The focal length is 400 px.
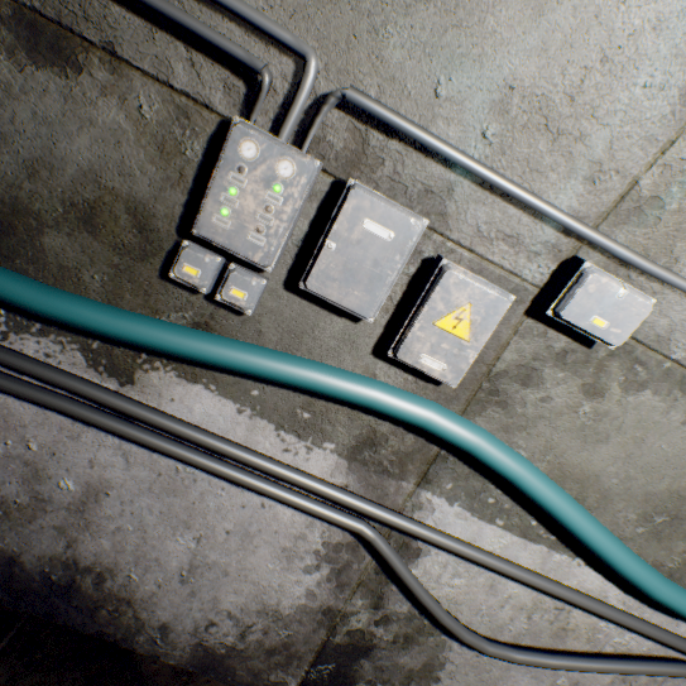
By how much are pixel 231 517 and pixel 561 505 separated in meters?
1.36

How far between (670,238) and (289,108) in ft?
4.40

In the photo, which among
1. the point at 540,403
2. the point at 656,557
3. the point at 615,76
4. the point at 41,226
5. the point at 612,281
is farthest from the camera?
the point at 656,557

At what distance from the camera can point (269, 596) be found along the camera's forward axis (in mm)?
1880

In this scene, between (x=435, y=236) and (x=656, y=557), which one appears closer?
(x=435, y=236)

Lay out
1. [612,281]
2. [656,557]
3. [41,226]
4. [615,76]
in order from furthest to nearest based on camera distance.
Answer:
1. [656,557]
2. [41,226]
3. [612,281]
4. [615,76]

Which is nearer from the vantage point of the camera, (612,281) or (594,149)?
(594,149)

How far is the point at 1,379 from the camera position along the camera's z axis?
1481mm

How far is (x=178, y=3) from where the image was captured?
3.86ft

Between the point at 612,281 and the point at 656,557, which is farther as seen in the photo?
the point at 656,557

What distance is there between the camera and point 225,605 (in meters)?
1.88

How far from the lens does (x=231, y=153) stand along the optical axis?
1238 millimetres

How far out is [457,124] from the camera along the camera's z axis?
4.12 feet

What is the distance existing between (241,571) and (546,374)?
5.13ft

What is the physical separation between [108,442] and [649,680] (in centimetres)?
282

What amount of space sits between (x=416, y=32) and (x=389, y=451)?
1.48 meters

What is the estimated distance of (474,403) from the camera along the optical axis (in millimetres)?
1662

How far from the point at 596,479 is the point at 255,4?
7.15ft

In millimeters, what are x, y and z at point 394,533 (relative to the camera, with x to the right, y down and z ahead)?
(232, 841, 1819)

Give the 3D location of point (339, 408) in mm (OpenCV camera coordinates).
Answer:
(-13, 265, 1665)

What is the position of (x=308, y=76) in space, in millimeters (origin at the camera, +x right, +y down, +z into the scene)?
(-102, -805, 1191)

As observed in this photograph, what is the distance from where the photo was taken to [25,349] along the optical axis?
156cm

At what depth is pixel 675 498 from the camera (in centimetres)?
179
